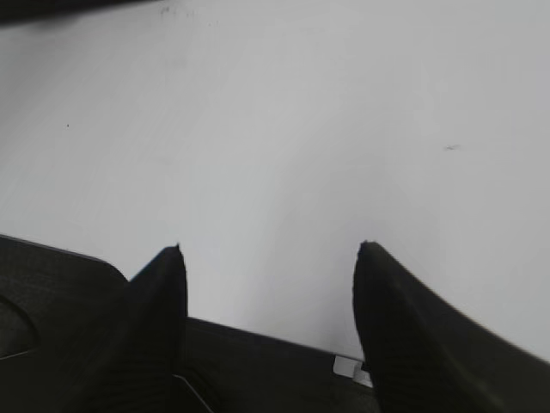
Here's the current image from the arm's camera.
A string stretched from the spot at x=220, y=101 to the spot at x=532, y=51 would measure 29.5 centimeters.
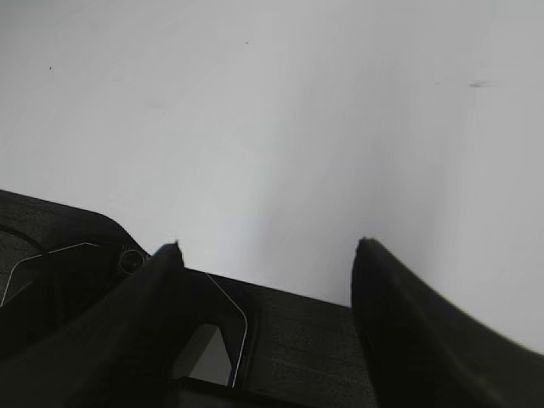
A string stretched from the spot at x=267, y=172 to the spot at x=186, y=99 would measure 8.2 centimeters.
